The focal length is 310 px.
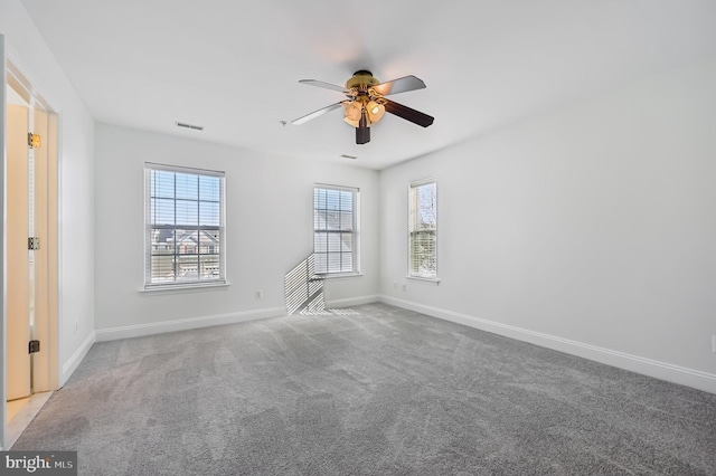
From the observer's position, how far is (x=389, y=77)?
263 centimetres

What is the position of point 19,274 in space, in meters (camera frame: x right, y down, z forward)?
(-2.56, 0.27, 2.35)

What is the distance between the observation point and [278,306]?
4867 mm

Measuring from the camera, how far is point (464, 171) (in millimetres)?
4344

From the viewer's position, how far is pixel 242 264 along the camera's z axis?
4.55 m

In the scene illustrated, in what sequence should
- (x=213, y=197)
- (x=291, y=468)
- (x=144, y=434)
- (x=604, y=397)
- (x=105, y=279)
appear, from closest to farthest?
(x=291, y=468) < (x=144, y=434) < (x=604, y=397) < (x=105, y=279) < (x=213, y=197)

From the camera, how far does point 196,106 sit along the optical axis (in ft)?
10.5

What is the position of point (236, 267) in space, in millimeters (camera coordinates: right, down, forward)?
(-1760, 430, 4512)

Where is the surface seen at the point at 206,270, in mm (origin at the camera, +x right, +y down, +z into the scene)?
(-2122, 462, 4355)

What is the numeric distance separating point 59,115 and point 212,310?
2.71 m

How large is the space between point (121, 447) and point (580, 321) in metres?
3.85

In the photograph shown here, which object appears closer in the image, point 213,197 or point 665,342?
point 665,342

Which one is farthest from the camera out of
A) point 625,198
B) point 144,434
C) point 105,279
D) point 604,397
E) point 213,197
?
point 213,197

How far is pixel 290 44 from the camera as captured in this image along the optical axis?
221 centimetres

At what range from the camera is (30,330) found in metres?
2.40

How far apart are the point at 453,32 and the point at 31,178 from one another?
3.31 metres

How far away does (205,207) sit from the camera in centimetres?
436

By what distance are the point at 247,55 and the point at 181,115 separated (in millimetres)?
1543

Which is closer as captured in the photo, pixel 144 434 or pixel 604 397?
pixel 144 434

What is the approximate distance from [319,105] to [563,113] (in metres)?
2.55

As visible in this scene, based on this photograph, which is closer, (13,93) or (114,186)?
(13,93)

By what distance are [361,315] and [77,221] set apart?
360cm

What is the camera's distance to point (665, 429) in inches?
75.4
